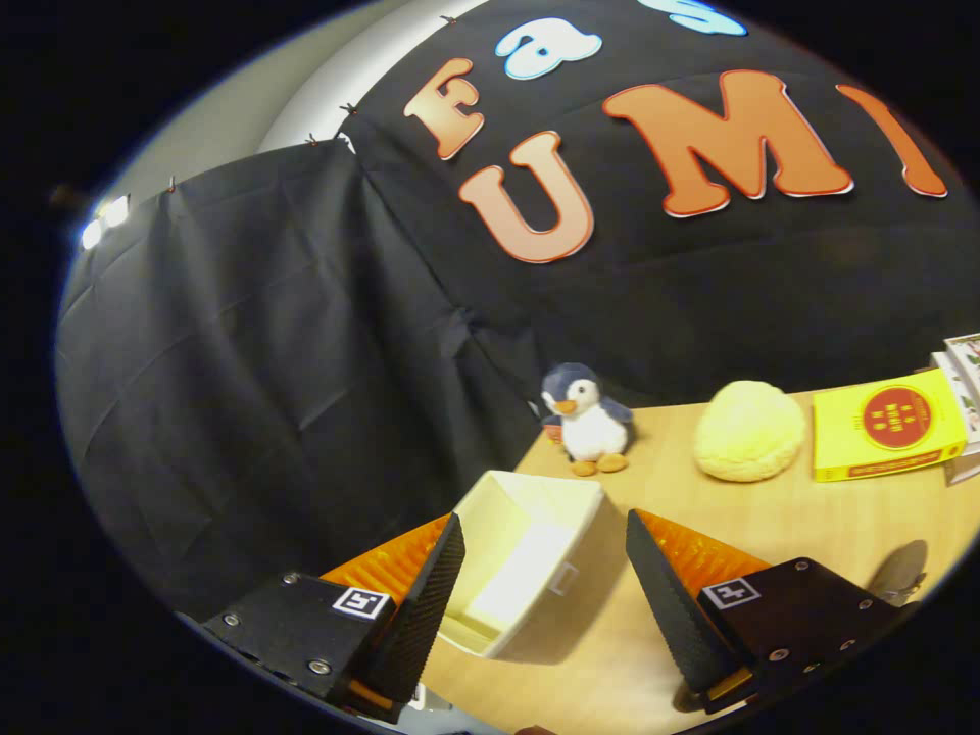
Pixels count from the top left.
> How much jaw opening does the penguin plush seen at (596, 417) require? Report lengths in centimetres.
11.7 cm
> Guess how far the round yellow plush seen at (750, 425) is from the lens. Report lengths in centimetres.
38.4 cm
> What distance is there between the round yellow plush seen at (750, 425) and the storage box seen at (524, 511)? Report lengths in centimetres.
37.6 cm
